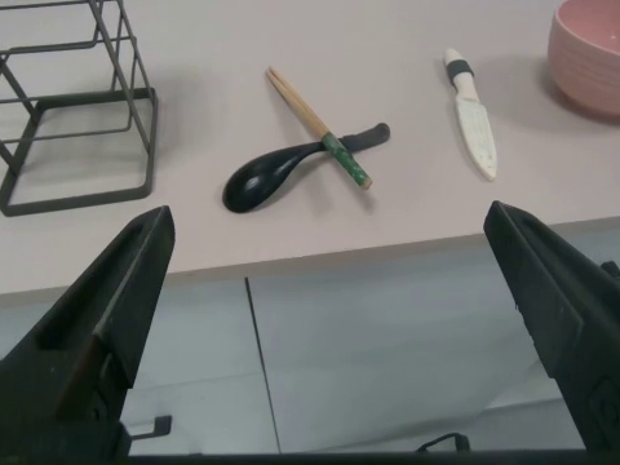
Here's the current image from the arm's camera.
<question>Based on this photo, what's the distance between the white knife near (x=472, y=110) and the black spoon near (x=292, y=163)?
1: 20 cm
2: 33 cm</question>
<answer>1: 20 cm</answer>
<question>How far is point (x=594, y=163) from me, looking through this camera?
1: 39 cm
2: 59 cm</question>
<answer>1: 39 cm</answer>
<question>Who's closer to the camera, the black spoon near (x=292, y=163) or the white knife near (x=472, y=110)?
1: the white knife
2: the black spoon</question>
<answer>2: the black spoon</answer>
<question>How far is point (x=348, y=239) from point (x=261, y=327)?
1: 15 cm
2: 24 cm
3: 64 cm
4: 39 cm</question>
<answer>1: 15 cm</answer>
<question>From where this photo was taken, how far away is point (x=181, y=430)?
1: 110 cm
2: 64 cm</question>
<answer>2: 64 cm</answer>
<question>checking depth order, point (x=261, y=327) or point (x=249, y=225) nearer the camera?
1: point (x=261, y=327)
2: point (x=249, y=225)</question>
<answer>2: point (x=249, y=225)</answer>
